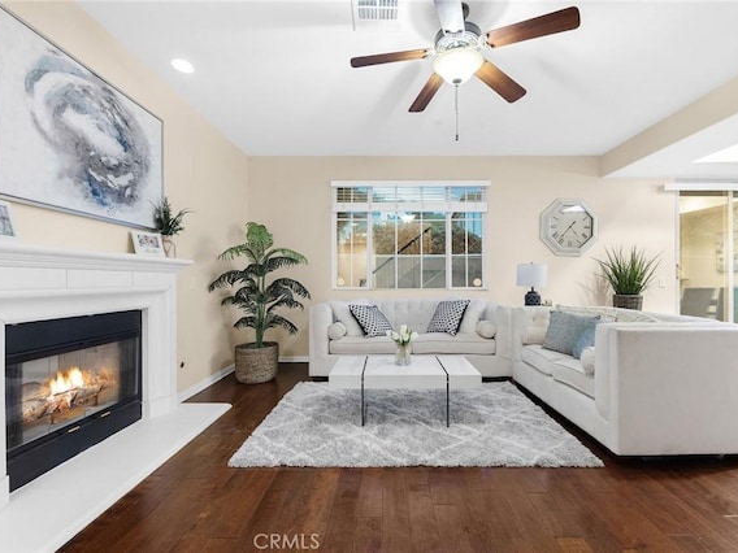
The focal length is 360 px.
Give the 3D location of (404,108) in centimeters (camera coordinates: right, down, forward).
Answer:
(36, -165, 353)

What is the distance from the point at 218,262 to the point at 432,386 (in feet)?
9.34

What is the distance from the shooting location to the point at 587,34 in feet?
7.94

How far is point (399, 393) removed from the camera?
3.33 meters

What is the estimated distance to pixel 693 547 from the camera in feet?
4.80

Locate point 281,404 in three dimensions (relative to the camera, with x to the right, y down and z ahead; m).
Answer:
(-0.76, 1.11, 3.15)

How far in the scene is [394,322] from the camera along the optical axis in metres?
4.45

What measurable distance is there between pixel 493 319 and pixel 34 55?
4188mm

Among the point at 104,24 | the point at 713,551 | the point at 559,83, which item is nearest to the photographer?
the point at 713,551

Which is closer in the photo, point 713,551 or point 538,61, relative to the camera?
point 713,551

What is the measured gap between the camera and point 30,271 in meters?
1.86

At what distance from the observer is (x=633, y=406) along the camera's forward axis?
81.5 inches

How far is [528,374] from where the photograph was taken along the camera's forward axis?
340cm

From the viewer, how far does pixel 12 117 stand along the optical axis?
1.88 meters

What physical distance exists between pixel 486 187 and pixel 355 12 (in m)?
3.24

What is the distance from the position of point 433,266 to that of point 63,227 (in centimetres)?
398

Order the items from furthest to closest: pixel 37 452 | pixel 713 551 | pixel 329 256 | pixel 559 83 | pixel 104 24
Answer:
pixel 329 256, pixel 559 83, pixel 104 24, pixel 37 452, pixel 713 551

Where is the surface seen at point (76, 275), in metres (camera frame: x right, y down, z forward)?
(-1.69, 0.00, 2.12)

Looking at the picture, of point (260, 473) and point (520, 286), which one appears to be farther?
point (520, 286)

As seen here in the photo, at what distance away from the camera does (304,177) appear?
16.4 feet

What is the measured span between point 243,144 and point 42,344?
3263mm

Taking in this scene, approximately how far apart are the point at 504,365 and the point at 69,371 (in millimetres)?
3694

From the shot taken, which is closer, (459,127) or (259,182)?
(459,127)
